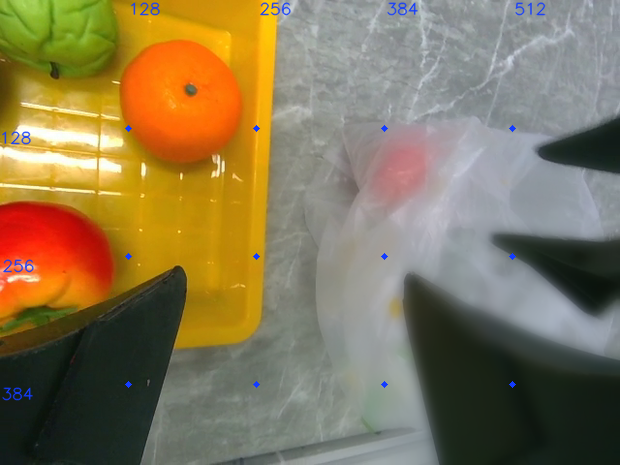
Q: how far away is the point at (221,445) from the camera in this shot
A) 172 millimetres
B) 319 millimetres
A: B
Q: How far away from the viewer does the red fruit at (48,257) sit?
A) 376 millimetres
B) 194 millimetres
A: B
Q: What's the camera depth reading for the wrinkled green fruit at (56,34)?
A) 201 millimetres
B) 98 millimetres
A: A
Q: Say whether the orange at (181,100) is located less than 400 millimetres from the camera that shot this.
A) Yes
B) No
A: A
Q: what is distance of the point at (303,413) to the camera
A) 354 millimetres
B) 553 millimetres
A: A
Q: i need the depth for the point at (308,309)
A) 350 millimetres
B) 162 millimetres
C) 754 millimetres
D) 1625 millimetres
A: A
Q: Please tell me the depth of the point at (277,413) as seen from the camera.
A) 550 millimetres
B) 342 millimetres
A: B
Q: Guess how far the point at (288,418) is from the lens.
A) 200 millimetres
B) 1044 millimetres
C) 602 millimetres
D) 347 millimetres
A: D
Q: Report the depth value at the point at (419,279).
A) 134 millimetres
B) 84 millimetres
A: A
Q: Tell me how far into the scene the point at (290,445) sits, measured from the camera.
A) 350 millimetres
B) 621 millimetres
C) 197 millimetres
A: A
